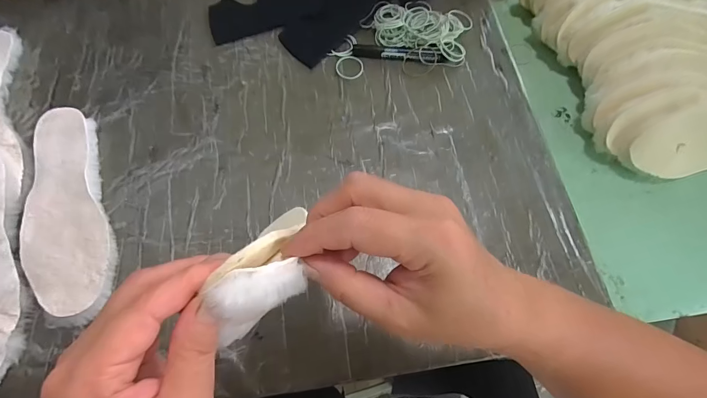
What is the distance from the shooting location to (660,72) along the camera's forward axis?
19.39 inches

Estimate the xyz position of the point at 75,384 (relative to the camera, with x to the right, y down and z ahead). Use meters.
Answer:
(-0.112, 0.075, 0.146)

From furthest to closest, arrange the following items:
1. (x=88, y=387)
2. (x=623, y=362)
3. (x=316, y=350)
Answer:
(x=316, y=350), (x=623, y=362), (x=88, y=387)

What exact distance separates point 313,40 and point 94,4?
0.380 meters

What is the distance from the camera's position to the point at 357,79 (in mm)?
534

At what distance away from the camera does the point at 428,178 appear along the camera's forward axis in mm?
473

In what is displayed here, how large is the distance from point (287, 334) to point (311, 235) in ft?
0.866

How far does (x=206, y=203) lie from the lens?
1.536ft

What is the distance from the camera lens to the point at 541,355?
0.672 feet

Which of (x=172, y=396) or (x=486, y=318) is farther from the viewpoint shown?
(x=486, y=318)

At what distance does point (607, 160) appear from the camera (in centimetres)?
51.5

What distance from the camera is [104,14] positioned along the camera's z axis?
23.50 inches

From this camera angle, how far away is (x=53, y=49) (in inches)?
22.12

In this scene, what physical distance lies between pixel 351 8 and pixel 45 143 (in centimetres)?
47.2

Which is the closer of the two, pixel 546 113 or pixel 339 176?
pixel 339 176

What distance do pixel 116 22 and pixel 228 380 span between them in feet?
1.908

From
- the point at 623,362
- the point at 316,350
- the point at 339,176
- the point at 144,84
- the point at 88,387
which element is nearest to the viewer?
the point at 88,387

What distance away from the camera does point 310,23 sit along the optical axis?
0.569 meters

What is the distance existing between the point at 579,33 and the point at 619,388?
0.512 m

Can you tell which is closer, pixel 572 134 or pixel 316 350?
pixel 316 350

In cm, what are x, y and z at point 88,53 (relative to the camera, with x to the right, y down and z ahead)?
(-41.3, -22.6, 56.3)

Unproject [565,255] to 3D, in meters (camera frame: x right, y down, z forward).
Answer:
(0.248, 0.066, 0.424)

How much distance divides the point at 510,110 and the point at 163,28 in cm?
55.0
